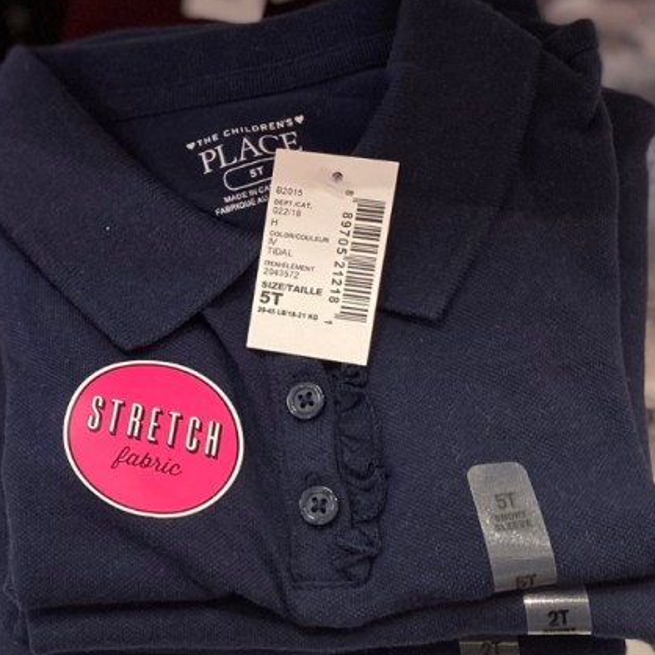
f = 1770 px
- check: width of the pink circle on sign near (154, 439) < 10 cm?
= Yes.
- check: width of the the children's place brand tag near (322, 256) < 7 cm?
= Yes.
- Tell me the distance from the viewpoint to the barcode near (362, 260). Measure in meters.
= 0.475
